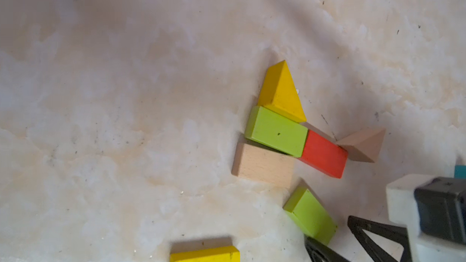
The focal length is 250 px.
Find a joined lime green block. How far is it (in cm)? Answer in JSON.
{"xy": [276, 130], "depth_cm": 24.0}
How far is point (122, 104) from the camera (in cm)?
20.0
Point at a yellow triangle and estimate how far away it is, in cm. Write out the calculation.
Pixel: (282, 92)
Edge pixels: (257, 104), (296, 90)
Size in the image = sqrt((296 - 257)^2 + (104 - 90)^2) = 41 px
Physical size ≈ 3.7 cm
Depth = focal length * physical size / size in the image = 250 * 3.7 / 41 = 22.6 cm
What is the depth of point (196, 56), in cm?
22.4
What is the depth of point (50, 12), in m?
0.181
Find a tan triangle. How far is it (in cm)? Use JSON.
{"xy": [362, 145], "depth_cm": 26.5}
